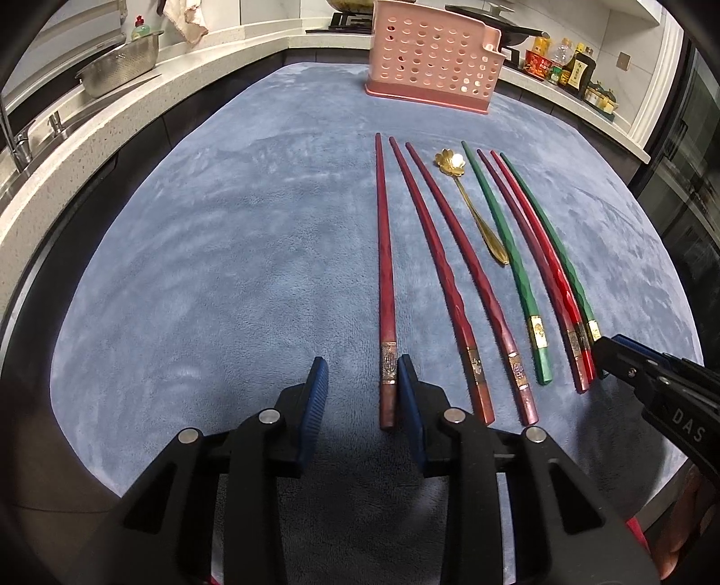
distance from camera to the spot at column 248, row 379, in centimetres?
Seen from the camera, the spot at column 248, row 379 lies at a depth of 11.5 centimetres.
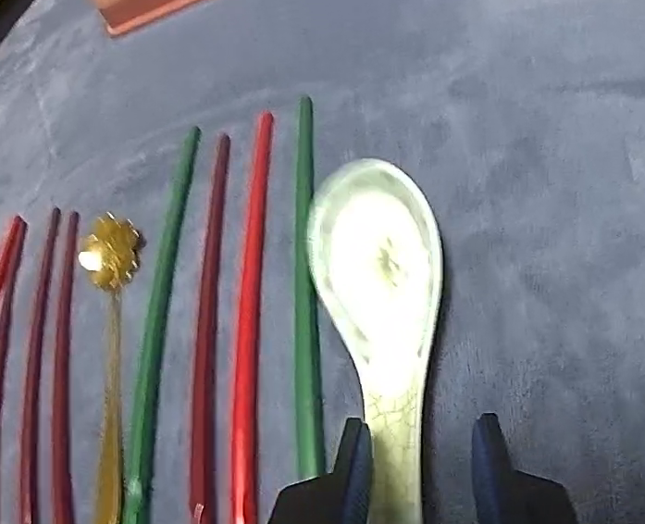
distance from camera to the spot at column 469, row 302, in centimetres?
Seen from the camera, the spot at column 469, row 302 lies at a depth of 15.2 centimetres.
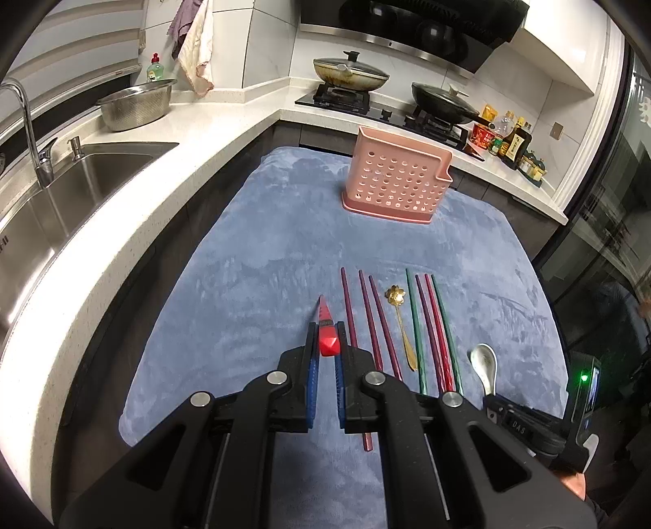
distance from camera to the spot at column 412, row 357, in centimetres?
Seen from the camera, the spot at column 412, row 357 lies at a depth of 28.0 centimetres.
